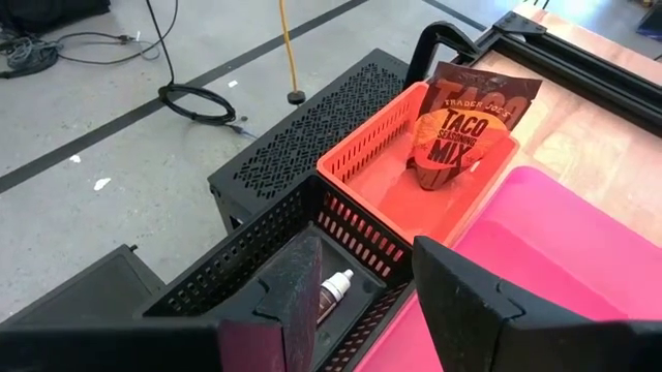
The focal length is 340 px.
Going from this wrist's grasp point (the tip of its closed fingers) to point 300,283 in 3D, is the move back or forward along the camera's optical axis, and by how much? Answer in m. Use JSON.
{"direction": "back", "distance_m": 0.036}

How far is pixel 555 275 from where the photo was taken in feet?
0.945

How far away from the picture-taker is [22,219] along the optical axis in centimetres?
112.1

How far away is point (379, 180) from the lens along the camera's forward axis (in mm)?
320

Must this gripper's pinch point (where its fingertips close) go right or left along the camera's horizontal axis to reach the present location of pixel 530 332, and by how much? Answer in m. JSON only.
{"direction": "right", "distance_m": 0.020}

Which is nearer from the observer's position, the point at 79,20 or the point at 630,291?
the point at 630,291

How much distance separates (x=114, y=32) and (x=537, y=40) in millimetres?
1978

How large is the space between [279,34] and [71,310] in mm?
1680

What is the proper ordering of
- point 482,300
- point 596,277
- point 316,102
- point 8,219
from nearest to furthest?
point 482,300 → point 596,277 → point 316,102 → point 8,219

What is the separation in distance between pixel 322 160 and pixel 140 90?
1576 millimetres

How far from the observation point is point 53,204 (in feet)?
3.811

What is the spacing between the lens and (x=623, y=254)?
0.830 ft

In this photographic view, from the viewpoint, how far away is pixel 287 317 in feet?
0.206

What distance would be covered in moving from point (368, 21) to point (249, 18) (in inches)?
27.60

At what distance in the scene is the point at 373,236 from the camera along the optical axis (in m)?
0.246

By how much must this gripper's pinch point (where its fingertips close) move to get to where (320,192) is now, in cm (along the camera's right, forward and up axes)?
(-2.1, 15.1, 1.6)

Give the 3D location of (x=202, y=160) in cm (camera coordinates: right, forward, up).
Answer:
(-52.0, 132.1, 11.4)

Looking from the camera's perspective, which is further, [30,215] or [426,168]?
[30,215]

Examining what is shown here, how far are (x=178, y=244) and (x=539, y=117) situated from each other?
109.4cm

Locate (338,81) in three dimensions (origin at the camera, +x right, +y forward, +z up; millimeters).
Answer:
(12, 818, 265)

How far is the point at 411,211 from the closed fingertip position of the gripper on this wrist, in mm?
206

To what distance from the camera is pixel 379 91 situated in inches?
31.81

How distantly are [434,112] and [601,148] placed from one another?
0.259 m

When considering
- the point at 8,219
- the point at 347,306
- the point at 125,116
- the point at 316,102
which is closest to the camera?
the point at 347,306

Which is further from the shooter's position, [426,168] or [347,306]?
[426,168]

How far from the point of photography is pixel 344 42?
186.5 cm

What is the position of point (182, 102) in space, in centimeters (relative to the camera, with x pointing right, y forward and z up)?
(-65.6, 144.5, 37.6)
